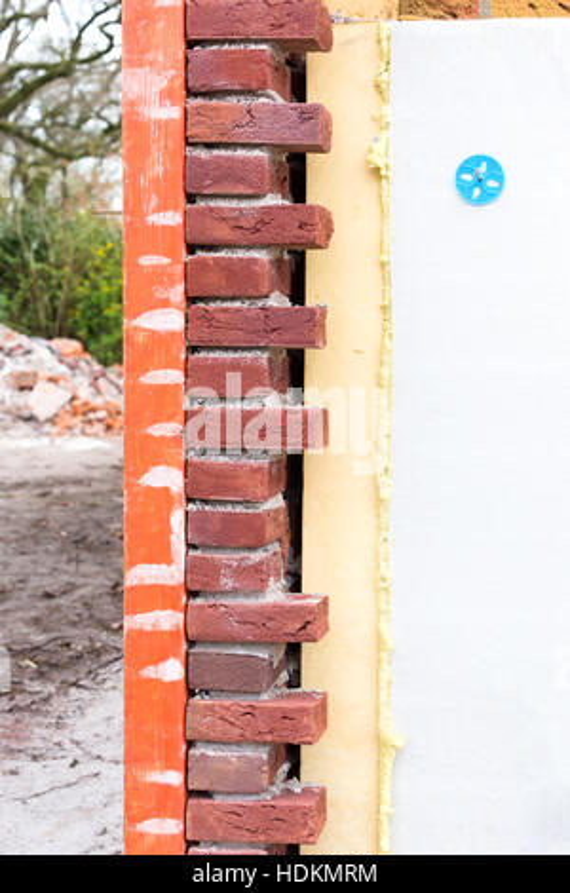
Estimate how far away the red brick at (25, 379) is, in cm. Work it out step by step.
Edges: (8, 380), (38, 380)
Actual size ≈ 29.1 cm
Size in pixels = 38 − 8 = 30 px
Focal length ≈ 1210 px
Distance from the camera = focal length × actual size ÷ size in pixels = 1210 × 29.1 ÷ 30 = 1173.7 cm
